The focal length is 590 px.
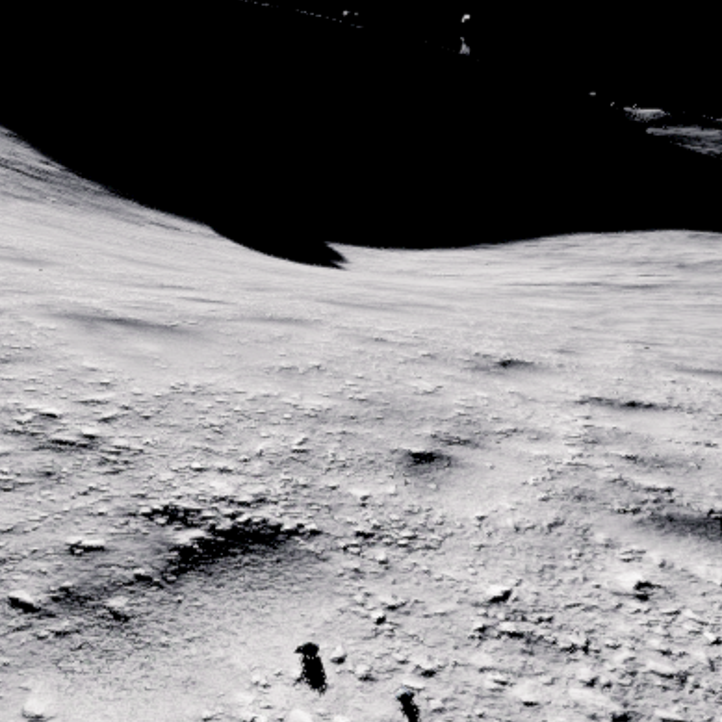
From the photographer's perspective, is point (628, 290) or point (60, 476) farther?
point (628, 290)

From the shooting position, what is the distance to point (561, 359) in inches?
247

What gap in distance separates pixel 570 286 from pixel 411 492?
746 inches

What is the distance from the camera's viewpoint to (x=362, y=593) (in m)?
1.91

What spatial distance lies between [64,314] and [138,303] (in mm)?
1088

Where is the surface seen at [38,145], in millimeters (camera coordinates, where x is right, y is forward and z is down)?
(-17400, 30456, -11577)

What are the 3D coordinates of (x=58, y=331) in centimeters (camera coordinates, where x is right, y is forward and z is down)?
(-217, 400, -22)

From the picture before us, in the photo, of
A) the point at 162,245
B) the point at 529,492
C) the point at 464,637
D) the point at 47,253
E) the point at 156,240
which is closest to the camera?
the point at 464,637

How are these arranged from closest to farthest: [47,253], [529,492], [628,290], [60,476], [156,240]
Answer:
[60,476]
[529,492]
[47,253]
[156,240]
[628,290]

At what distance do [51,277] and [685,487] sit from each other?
6.24 m

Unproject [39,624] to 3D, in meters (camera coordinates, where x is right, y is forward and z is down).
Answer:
(-0.87, 1.45, 0.71)

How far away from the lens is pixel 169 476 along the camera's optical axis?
2373 millimetres

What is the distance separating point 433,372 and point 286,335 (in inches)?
50.6

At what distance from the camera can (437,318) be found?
26.8ft

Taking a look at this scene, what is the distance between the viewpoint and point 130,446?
2552 mm

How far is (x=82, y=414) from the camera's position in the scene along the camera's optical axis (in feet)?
9.06

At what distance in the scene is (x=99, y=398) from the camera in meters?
3.00

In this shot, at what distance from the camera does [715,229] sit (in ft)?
154

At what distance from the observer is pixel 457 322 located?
807 centimetres

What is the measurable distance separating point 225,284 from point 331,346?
3.98 meters

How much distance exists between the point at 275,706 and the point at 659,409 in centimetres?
425

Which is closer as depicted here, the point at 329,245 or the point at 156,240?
the point at 156,240

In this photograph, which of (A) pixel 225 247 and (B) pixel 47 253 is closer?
(B) pixel 47 253
